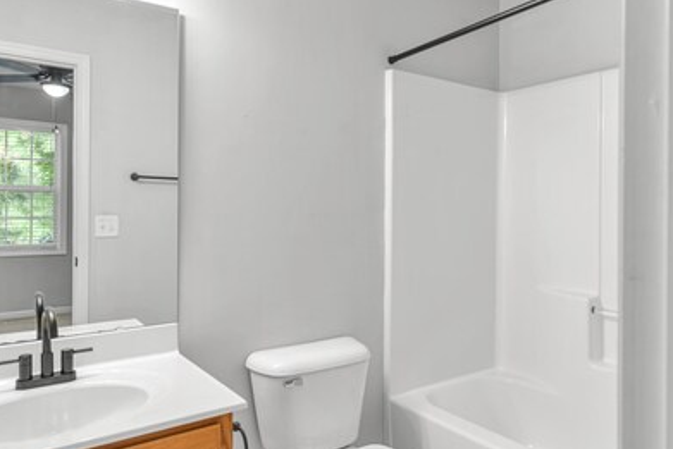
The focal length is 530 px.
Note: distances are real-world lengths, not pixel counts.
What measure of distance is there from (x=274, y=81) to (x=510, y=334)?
174cm

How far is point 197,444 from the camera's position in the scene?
1348 mm

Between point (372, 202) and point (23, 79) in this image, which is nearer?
point (23, 79)

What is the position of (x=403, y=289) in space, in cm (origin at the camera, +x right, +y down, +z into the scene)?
(30, 29, 239)

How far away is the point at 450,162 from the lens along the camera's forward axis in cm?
254

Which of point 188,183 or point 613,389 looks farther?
point 613,389

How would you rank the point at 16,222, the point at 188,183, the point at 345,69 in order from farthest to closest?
the point at 345,69 → the point at 188,183 → the point at 16,222

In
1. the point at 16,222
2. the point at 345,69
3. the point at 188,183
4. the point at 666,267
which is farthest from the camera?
the point at 345,69

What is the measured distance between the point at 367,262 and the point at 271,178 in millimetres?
594

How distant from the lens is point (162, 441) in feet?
4.26

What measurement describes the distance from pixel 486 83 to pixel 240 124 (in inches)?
58.2

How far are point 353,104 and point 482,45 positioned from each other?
96cm

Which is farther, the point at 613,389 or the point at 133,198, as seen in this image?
the point at 613,389

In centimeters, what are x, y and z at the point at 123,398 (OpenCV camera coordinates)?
(-62, 51, 152)

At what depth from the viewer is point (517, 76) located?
9.18ft

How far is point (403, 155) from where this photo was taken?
237 cm

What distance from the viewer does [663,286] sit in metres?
0.38

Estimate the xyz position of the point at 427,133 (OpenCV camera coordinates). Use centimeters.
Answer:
(42, -42, 245)

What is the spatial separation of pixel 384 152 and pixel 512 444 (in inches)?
50.3

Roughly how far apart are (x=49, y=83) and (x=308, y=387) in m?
1.35

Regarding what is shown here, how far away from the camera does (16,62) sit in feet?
5.10

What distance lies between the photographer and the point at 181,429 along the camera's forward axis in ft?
4.37

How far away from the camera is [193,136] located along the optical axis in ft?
6.09
